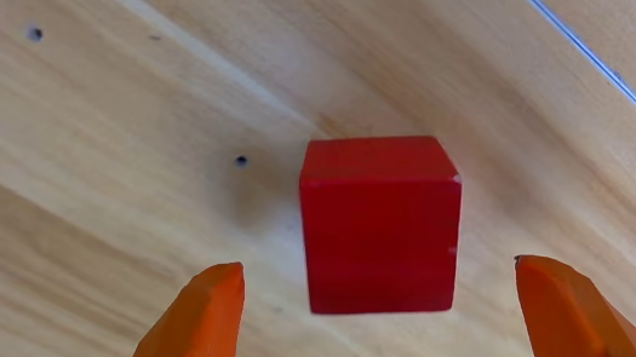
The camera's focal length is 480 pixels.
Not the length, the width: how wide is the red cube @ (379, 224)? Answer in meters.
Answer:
approximately 0.039 meters
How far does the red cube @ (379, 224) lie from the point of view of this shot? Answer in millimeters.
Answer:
approximately 121 millimeters
